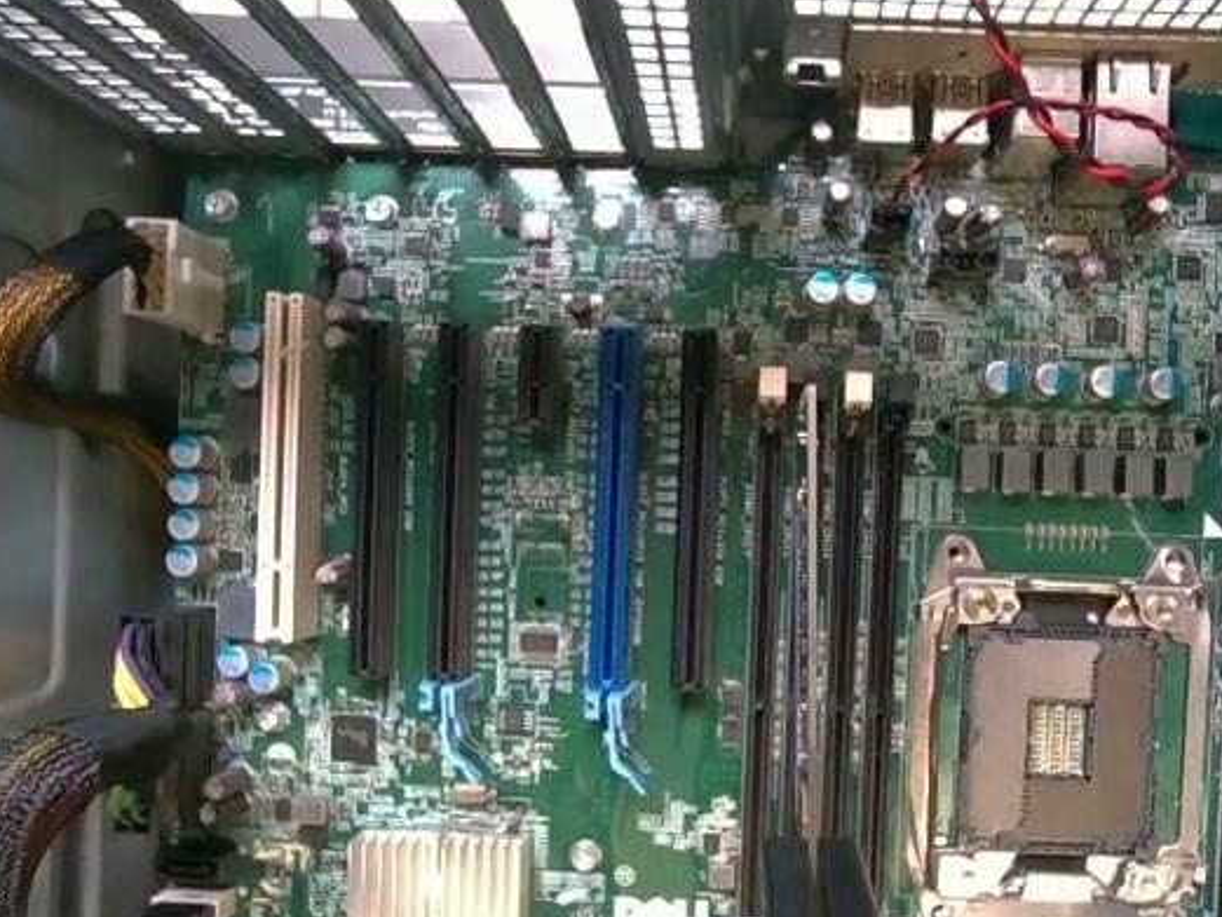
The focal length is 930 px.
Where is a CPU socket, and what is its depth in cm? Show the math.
Position in the image: (1058, 735)
Opposite edges: (908, 740), (1203, 755)
Span in pixels = √((1203 − 908)² + (755 − 740)²) = 295 px
True span ≈ 7.7 cm
Distance = focal length × true span / span in pixels = 930 × 7.7 / 295 = 24.3 cm
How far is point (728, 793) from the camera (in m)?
0.240
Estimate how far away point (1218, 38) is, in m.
0.200
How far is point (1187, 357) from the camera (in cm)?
23.7
